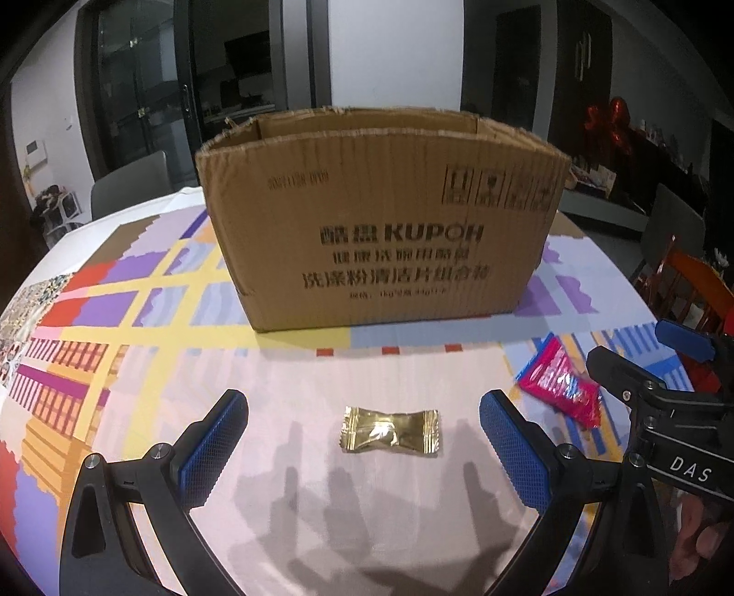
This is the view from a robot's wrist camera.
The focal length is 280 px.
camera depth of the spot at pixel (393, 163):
13 centimetres.
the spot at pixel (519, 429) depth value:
8 centimetres.
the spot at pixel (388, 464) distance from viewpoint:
15 centimetres.
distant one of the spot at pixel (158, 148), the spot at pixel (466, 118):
The spot at pixel (158, 148).
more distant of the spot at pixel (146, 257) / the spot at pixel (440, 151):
The spot at pixel (146, 257).
